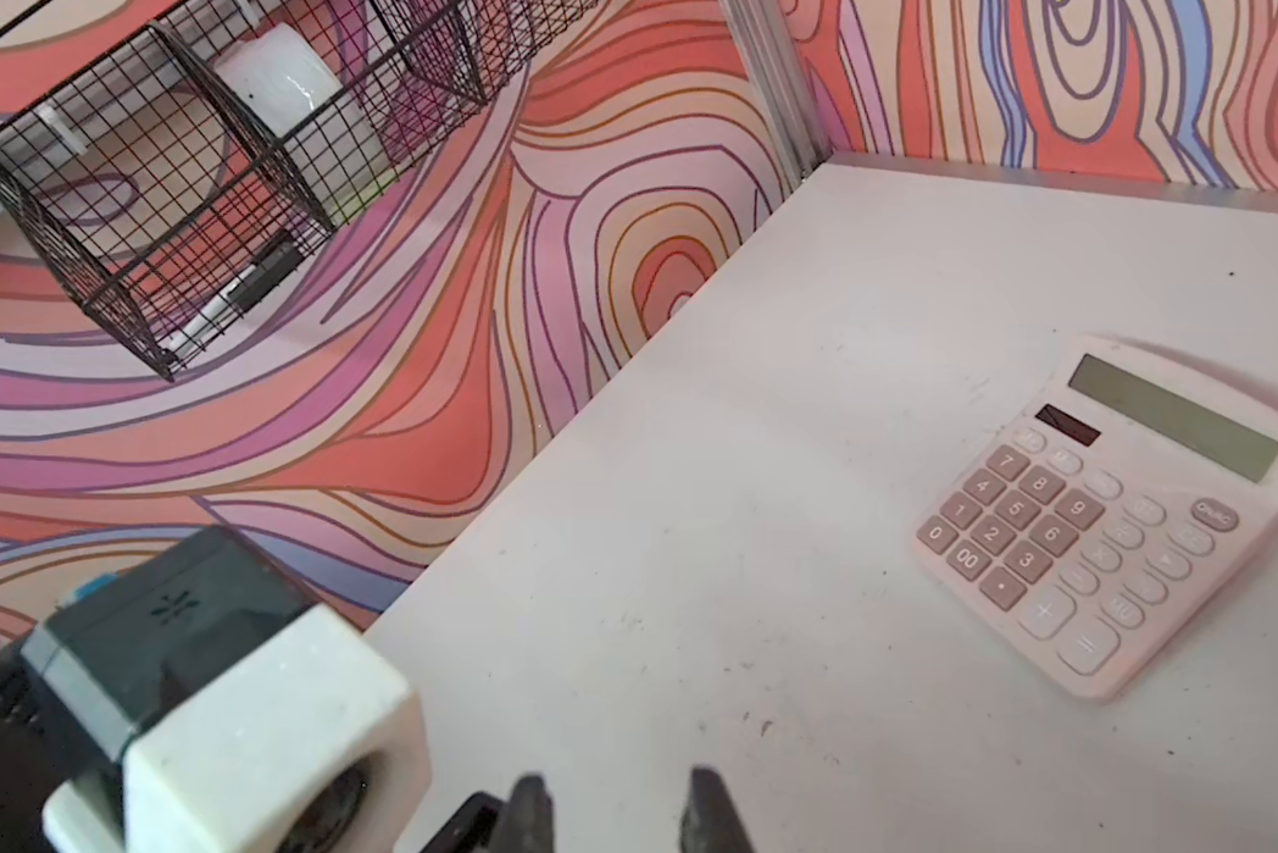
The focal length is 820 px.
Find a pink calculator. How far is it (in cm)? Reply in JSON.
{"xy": [1121, 497], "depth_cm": 38.3}
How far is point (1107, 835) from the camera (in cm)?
31.7
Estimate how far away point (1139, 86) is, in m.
0.543
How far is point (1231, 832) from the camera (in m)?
0.301
